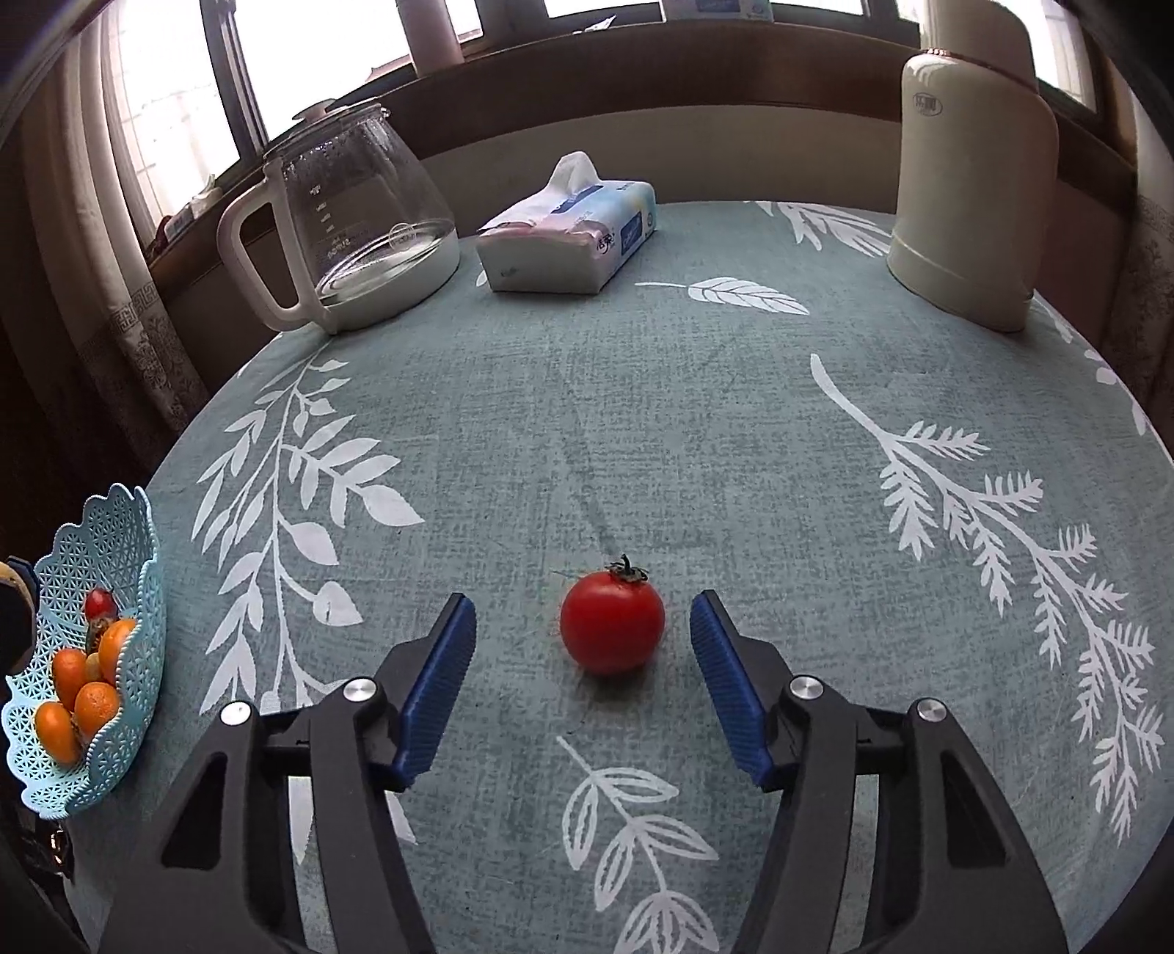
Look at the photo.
> Wiping the photo from its right edge toward its left edge, which gets reached sooner, the white handle at pixel (283,319) or the soft tissue pack at pixel (569,236)?
the soft tissue pack
> If this image were rotated a full 360 degrees, on which side of the white handle at pixel (283,319) would the soft tissue pack at pixel (569,236) be, left or right?
right
